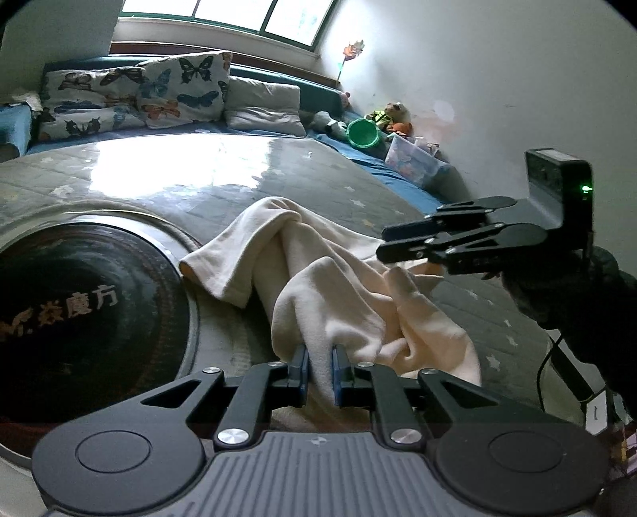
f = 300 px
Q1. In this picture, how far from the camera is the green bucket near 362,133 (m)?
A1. Approx. 2.012 m

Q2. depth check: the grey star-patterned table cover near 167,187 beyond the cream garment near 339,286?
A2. Yes

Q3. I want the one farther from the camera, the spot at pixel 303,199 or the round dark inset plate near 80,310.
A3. The spot at pixel 303,199

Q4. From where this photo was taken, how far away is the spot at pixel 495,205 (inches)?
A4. Approx. 9.8 in

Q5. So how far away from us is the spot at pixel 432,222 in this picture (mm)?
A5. Approx. 272 mm

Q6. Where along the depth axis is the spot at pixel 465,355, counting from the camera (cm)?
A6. Approx. 20.3 cm

